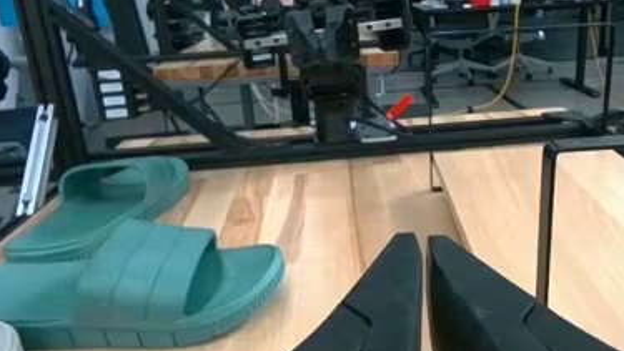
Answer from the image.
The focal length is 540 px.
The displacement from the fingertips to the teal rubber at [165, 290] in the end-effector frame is 0.163m left, 0.161m down and 0.226m forward.
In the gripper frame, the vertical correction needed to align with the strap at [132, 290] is 0.160m down.
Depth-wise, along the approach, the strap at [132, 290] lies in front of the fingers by 0.223m.
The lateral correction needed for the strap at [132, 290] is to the left.
